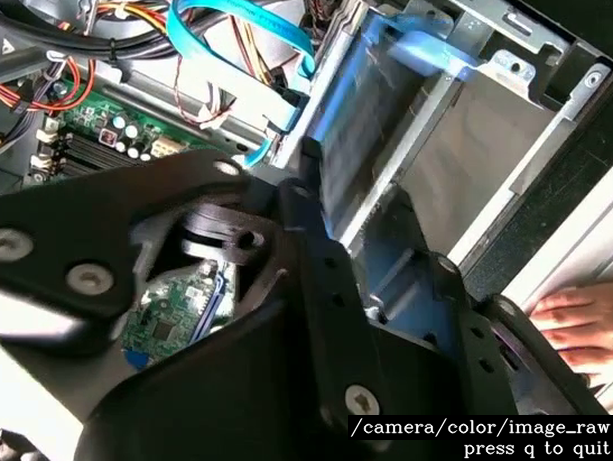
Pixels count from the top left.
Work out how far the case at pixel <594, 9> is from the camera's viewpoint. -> 5.0 inches
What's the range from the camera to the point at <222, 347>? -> 2.8 inches
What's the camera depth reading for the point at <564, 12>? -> 5.0 inches
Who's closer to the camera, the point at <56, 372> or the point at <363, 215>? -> The point at <56, 372>
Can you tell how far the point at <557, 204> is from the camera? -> 6.3 inches
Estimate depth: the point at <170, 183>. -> 3.8 inches
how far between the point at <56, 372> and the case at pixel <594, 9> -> 6.3 inches
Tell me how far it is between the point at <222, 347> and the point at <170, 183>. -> 1.6 inches
